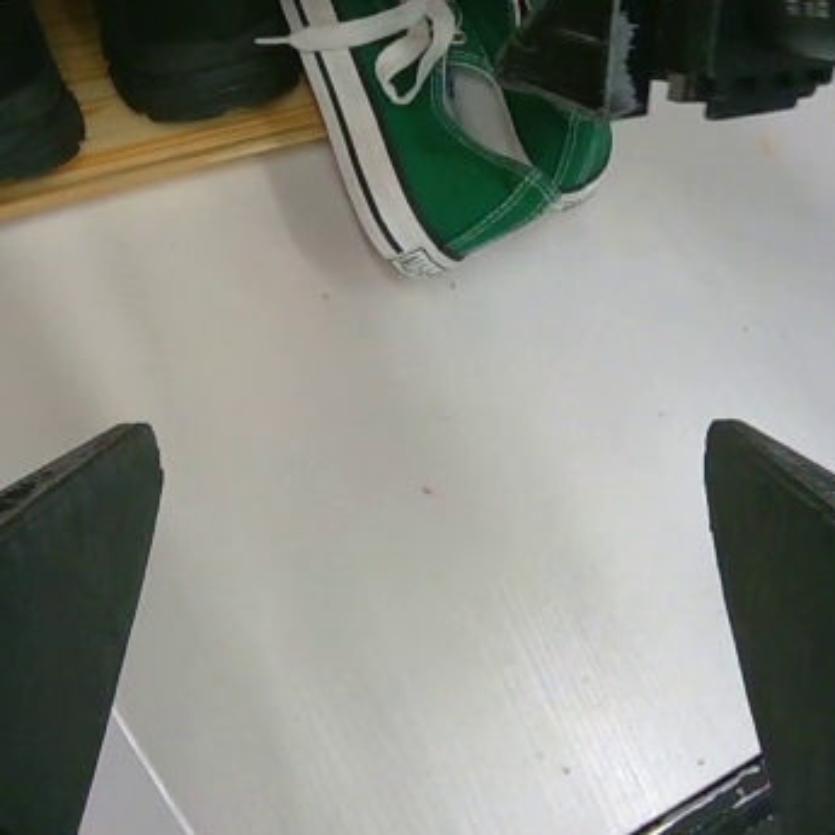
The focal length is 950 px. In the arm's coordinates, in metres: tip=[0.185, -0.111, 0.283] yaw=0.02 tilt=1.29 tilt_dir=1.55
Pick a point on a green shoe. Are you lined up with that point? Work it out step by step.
Green shoe: at (439, 175)
Spot straight below the gripper: (333, 616)
Offset right in the image ≈ 0.034 m
Offset up in the image ≈ 0.172 m
Image right, in the arm's axes = (cos(yaw), sin(yaw)) = (cos(0.02), sin(0.02)) = (1.000, 0.020)
Image up, in the arm's axes = (-sin(yaw), cos(yaw)) = (-0.020, 1.000)
Move = offset right × image right + offset up × image up = 0.034 × (1.000, 0.020) + 0.172 × (-0.020, 1.000) = (0.031, 0.173) m
Goal = tip + move = (0.185, -0.111) + (0.031, 0.173) = (0.216, 0.062) m
Length of the move = √(0.031² + 0.173²) = 0.176 m
Lined up (within 0.02 m)? 0.176 ≥ 0.02, so no
